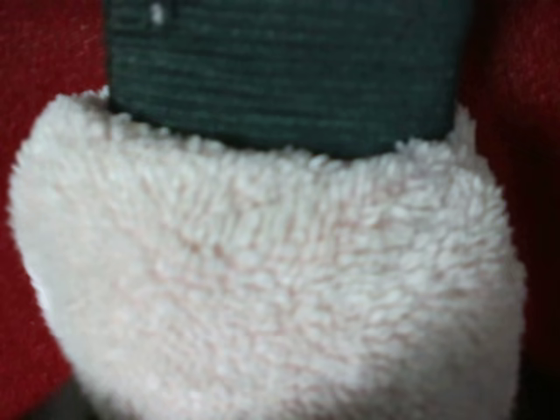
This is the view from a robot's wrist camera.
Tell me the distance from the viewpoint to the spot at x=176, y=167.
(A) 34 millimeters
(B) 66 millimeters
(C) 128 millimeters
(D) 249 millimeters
(B) 66 millimeters
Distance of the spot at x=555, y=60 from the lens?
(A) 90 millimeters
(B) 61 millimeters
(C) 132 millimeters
(A) 90 millimeters
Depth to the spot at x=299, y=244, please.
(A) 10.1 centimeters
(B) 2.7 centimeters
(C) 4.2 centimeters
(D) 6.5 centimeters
(D) 6.5 centimeters
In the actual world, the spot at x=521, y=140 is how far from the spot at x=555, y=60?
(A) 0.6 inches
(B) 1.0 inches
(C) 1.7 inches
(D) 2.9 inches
(A) 0.6 inches
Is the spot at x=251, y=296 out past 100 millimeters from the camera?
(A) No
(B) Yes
(A) No
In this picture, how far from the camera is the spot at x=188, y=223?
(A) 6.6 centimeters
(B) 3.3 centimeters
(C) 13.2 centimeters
(A) 6.6 centimeters
